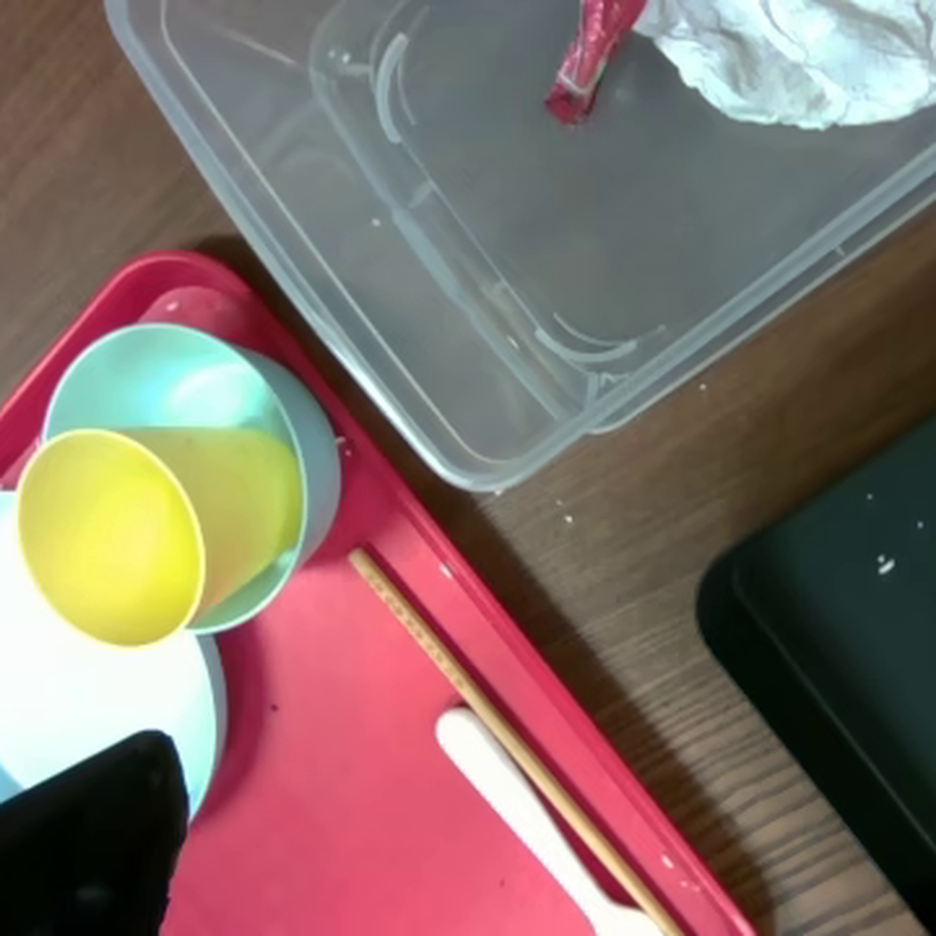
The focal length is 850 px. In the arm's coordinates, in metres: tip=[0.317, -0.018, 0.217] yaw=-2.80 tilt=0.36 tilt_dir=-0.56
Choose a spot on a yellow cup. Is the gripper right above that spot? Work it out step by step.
Yellow cup: pixel (159, 508)
Where the gripper would land: (731, 472)
Error right in the image ≈ -0.197 m
Error up in the image ≈ -0.012 m
Image right, in the arm's axes = (cos(yaw), sin(yaw)) = (cos(-2.80), sin(-2.80)) = (-0.942, -0.335)
Image up, in the arm's axes = (-sin(yaw), cos(yaw)) = (0.335, -0.942)
Move = error right · image right + error up · image up = -0.197 · (-0.942, -0.335) + (-0.012) · (0.335, -0.942) = (0.182, 0.077) m
Target = tip + move = (0.317, -0.018) + (0.182, 0.077) = (0.499, 0.059) m
Length of the move = √(0.182² + 0.077²) = 0.198 m
Lined up (within 0.02 m)? 0.198 ≥ 0.02, so no
